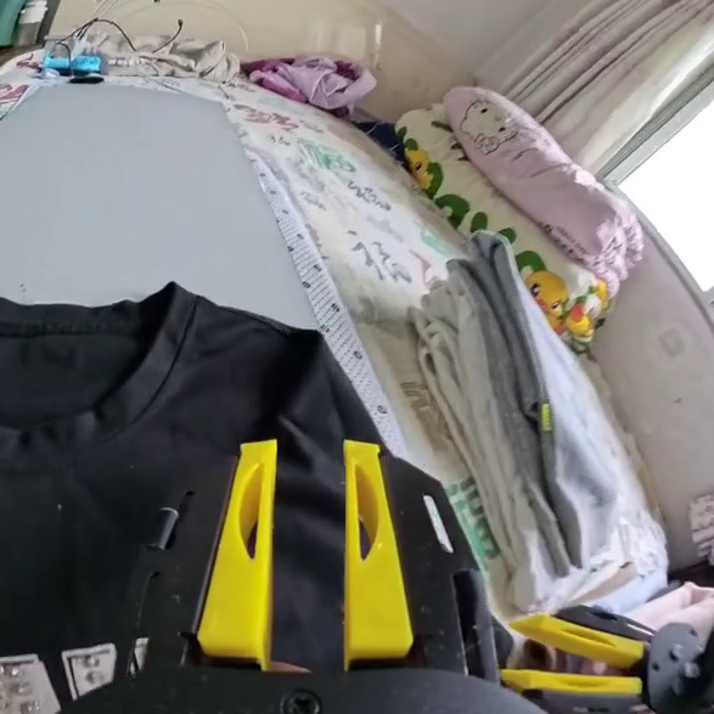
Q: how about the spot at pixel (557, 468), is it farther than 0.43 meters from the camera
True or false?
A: false
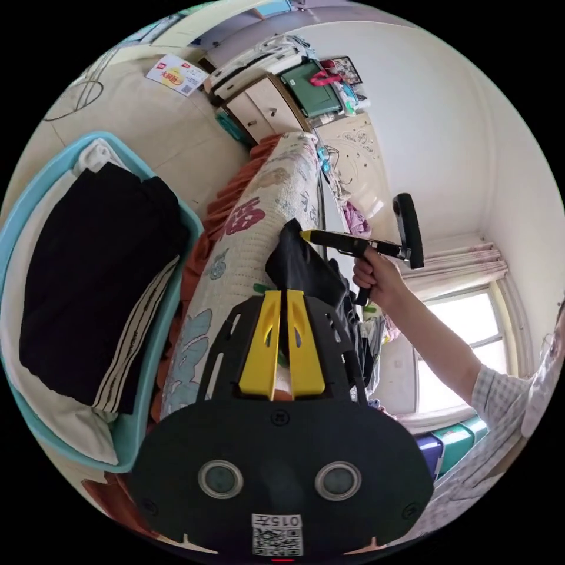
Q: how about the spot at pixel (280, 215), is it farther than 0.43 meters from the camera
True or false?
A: false
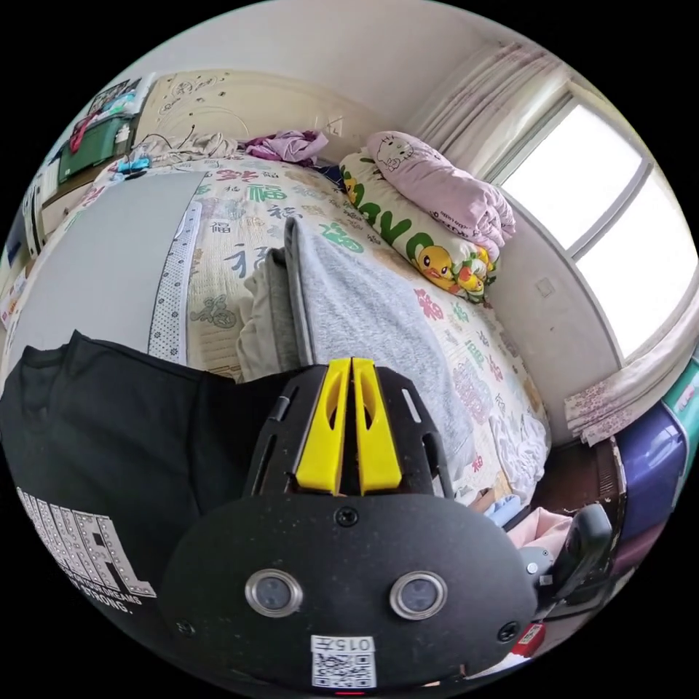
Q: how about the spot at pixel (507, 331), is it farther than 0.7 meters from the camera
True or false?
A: true
